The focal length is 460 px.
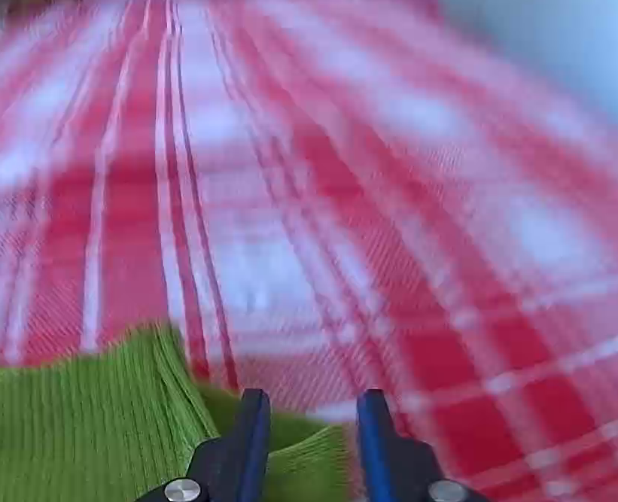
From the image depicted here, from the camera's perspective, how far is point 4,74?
55.6cm

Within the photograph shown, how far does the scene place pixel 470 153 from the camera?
328mm

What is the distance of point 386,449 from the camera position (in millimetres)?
88

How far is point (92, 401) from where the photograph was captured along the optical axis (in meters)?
0.157

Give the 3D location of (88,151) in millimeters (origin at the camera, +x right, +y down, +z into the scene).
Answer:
(-171, -80, 327)

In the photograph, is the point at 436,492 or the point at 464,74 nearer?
the point at 436,492

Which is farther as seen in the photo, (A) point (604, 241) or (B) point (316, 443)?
(A) point (604, 241)

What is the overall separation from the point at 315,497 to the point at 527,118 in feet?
1.311

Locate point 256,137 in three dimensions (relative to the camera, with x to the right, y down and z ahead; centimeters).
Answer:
(-3.9, -8.5, 33.6)

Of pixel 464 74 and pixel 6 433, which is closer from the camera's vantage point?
pixel 6 433

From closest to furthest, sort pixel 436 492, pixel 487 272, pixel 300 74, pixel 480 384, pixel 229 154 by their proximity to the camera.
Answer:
pixel 436 492 < pixel 480 384 < pixel 487 272 < pixel 229 154 < pixel 300 74

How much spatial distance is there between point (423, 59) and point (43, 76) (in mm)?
495

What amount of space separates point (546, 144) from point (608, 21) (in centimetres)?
119.8

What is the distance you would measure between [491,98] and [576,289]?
28.6 cm

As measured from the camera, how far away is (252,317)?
203mm

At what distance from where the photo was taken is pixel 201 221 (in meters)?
0.258

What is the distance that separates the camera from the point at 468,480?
14.3 cm

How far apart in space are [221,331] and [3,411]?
10.3 centimetres

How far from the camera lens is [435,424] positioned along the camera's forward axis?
0.161 meters

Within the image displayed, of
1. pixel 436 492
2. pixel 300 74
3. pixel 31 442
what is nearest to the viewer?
pixel 436 492

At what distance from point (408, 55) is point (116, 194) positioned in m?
0.427

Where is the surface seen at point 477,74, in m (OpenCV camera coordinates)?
(0.202, -0.215, 0.505)

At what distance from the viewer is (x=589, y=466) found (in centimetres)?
14.2
